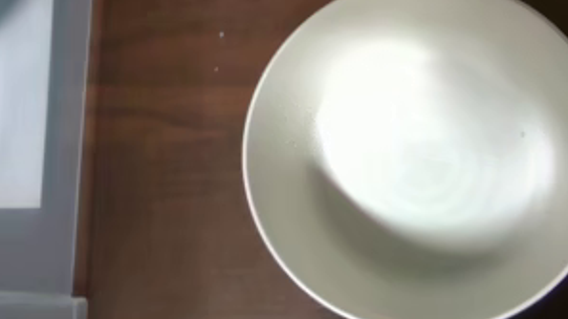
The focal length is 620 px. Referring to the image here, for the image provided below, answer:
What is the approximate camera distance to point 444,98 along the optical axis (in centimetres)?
24.7

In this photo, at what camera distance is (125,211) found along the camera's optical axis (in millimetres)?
290

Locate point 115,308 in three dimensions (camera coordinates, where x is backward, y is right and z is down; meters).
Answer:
(-0.286, -0.077, 0.068)

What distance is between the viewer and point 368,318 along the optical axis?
0.20m

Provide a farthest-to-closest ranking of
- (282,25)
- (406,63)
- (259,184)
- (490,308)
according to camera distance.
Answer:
(282,25) → (406,63) → (259,184) → (490,308)

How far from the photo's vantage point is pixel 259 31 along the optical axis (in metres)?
0.28

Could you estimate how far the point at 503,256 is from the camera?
0.23m

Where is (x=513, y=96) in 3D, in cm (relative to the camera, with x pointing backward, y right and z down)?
(-23.6, 8.6, -2.4)

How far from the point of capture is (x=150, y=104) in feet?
0.96

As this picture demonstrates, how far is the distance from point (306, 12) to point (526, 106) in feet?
0.33

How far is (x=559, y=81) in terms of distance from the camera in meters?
0.21

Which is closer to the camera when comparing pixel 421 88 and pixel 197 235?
pixel 421 88

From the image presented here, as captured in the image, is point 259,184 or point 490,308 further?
point 259,184

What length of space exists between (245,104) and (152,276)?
0.09 meters

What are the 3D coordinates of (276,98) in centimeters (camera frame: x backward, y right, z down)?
(-23.1, -0.3, -2.3)

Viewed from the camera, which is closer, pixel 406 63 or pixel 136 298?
pixel 406 63

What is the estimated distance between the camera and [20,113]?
1.020ft

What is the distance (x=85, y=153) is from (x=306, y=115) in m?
0.12

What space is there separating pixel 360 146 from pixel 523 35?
7.7 centimetres

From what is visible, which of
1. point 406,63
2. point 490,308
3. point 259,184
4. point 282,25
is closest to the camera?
point 490,308

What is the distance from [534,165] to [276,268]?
0.11 m

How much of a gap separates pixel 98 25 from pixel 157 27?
34 mm

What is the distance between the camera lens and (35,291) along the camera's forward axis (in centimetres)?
29.6
